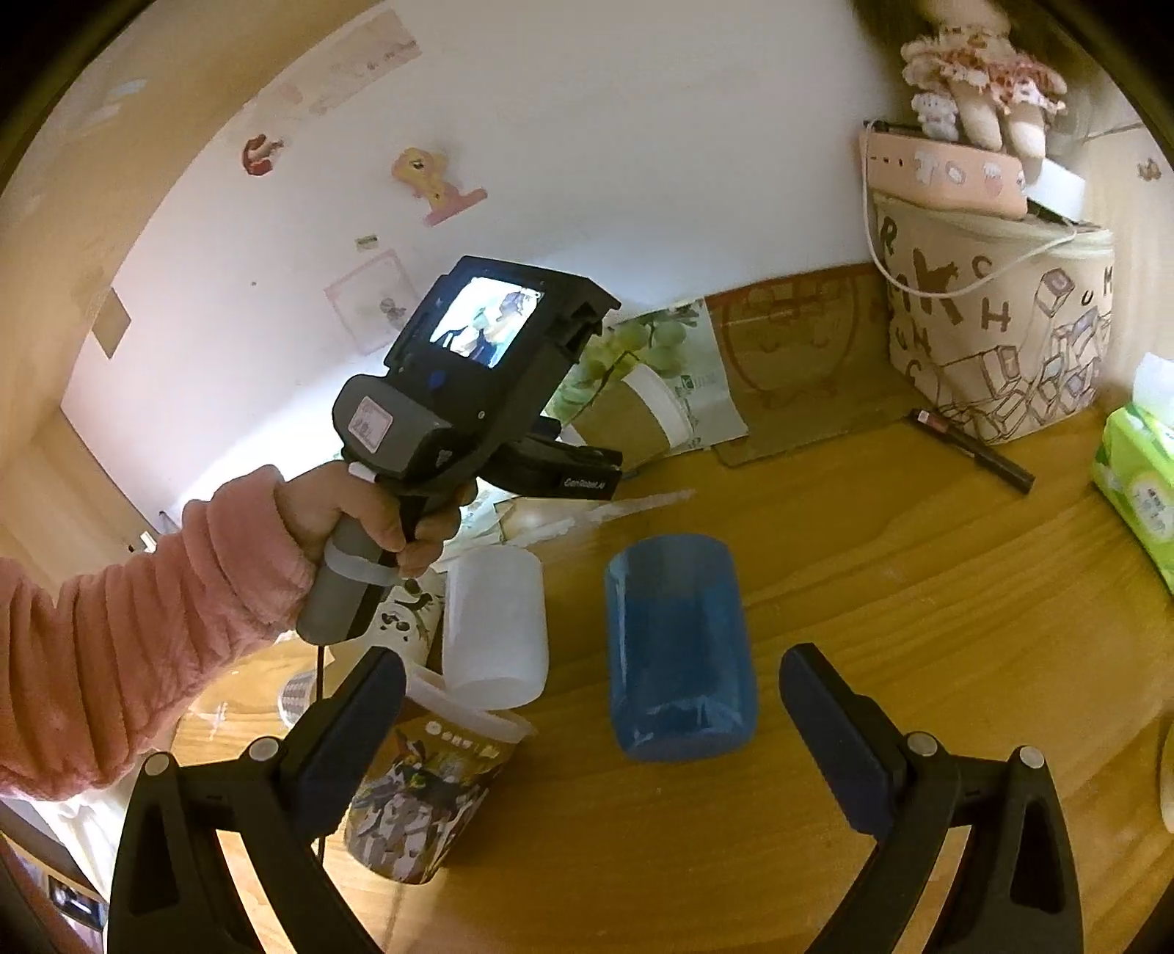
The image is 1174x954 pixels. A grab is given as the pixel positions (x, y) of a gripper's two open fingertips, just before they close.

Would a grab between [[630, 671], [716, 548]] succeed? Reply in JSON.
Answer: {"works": false, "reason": "finger_hits_object"}

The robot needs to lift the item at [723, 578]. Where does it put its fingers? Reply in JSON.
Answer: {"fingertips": [[598, 670], [771, 634]]}

